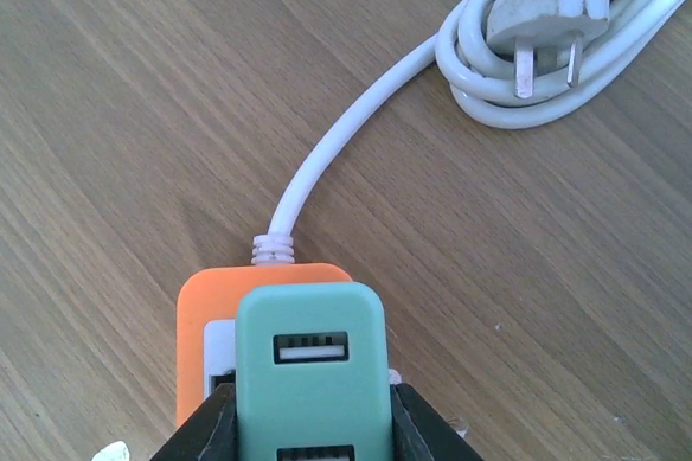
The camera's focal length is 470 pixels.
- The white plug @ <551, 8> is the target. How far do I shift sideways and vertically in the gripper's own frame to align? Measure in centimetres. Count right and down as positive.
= (+6.8, -7.8)
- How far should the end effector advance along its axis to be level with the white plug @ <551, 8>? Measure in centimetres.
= 7.7
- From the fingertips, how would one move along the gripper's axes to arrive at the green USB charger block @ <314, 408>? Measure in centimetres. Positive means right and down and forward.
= (+0.0, -1.5, -1.3)
